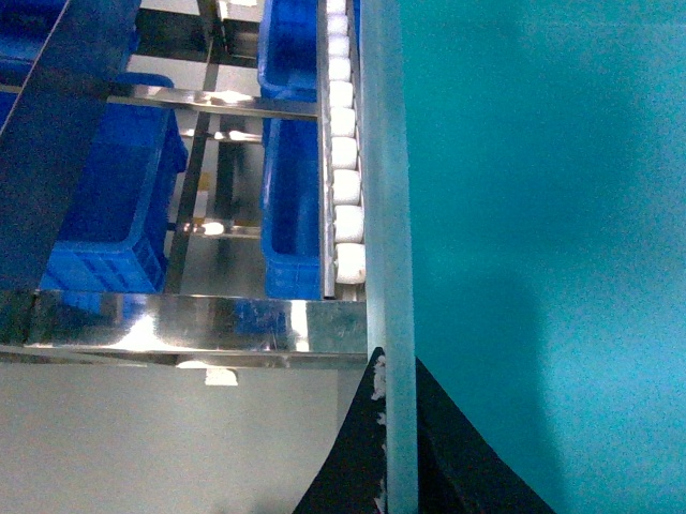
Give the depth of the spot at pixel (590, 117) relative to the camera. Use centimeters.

17.3 centimeters

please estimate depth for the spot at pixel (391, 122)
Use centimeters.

6.6 centimeters

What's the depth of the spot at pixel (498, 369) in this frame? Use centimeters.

14.8 centimeters

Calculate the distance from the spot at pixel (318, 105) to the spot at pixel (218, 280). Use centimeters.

60.4 centimeters

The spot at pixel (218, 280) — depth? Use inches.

37.2 inches

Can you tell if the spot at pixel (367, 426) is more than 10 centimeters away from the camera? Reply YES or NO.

NO

